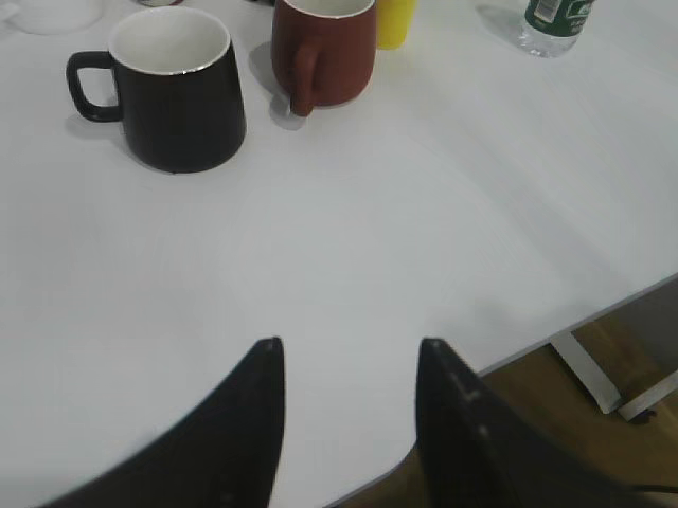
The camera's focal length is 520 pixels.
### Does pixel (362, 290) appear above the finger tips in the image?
yes

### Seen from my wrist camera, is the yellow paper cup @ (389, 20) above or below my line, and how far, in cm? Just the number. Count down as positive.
-8.5

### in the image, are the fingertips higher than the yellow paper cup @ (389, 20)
no

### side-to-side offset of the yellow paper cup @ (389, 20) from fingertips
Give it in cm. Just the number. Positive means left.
-4.2

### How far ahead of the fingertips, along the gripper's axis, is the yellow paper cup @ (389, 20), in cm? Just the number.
43.3

